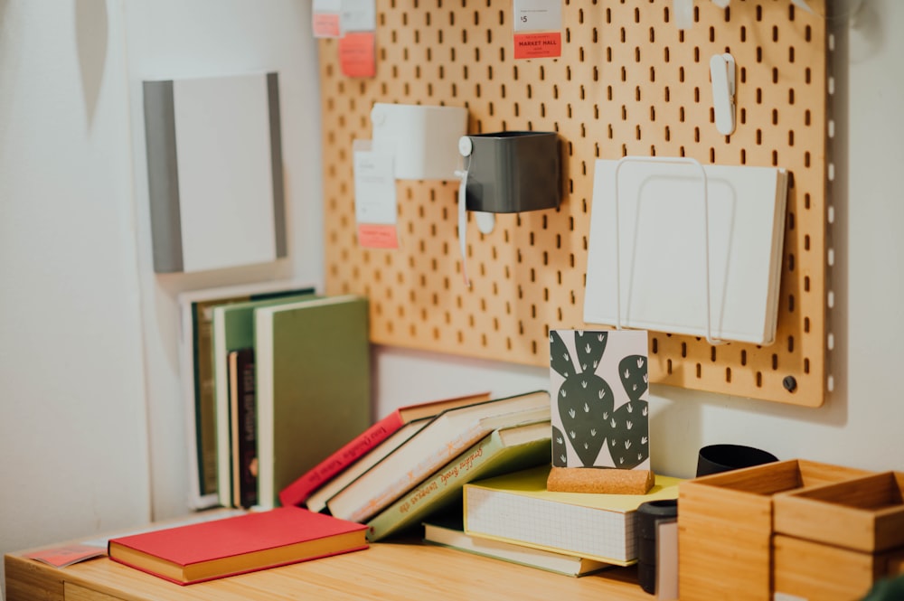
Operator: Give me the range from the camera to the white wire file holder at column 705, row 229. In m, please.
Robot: 1.46
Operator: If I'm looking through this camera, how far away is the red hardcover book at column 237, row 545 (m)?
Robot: 1.52
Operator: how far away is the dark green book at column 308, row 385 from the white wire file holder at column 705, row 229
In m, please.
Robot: 0.46
